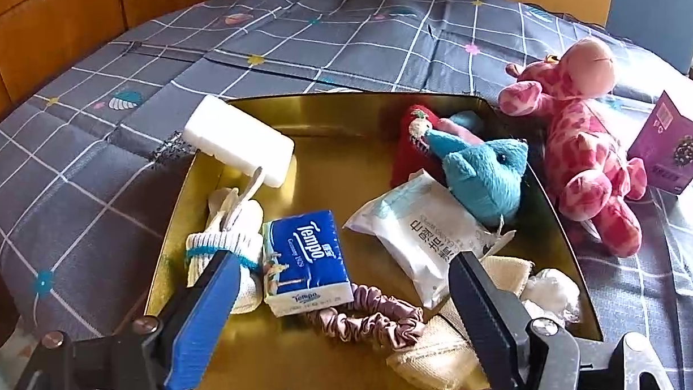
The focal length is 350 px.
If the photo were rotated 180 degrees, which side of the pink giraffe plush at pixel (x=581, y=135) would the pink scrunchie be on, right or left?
right
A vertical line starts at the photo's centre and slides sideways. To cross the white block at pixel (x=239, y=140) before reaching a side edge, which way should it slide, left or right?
left
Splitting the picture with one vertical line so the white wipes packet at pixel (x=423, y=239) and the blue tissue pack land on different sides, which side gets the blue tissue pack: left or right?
left
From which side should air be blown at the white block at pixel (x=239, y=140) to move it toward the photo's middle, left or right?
left
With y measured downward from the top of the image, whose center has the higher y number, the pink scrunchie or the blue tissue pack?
the pink scrunchie
